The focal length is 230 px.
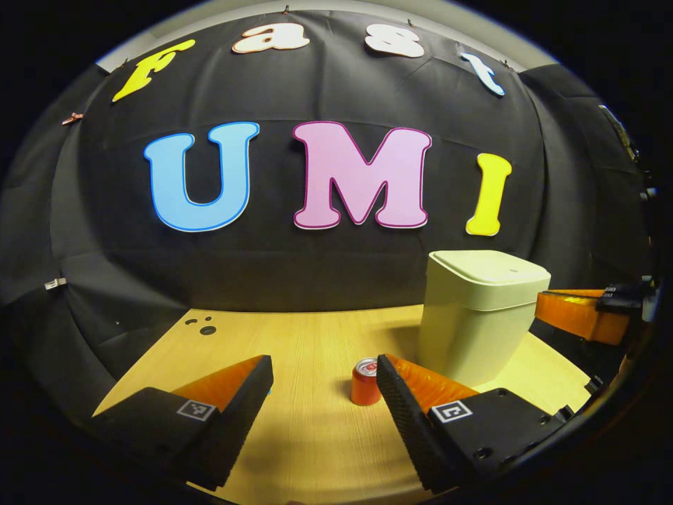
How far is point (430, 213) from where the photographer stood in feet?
1.900

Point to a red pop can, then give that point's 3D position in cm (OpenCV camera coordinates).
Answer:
[364, 382], at (4.7, 24.1, 31.4)

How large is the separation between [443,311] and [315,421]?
32.6cm

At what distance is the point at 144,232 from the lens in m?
0.491

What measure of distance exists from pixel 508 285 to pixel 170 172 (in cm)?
76.0

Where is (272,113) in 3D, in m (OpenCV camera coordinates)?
(-0.158, -0.395, 0.451)

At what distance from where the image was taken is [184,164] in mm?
449

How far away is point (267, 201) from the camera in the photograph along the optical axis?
0.535 m

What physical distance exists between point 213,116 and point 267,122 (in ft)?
0.519

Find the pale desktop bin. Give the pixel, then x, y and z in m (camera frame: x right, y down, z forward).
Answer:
(474,315), at (0.197, 0.101, 0.267)

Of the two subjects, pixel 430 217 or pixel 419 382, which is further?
pixel 430 217

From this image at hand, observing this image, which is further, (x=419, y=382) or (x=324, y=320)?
(x=324, y=320)

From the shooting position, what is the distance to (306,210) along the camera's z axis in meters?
0.553

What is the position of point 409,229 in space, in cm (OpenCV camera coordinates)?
(19.7, -7.1, 59.4)

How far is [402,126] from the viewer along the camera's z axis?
0.491 meters

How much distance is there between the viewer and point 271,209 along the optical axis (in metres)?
0.544

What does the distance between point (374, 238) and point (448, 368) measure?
0.405m

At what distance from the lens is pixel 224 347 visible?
1.701 feet
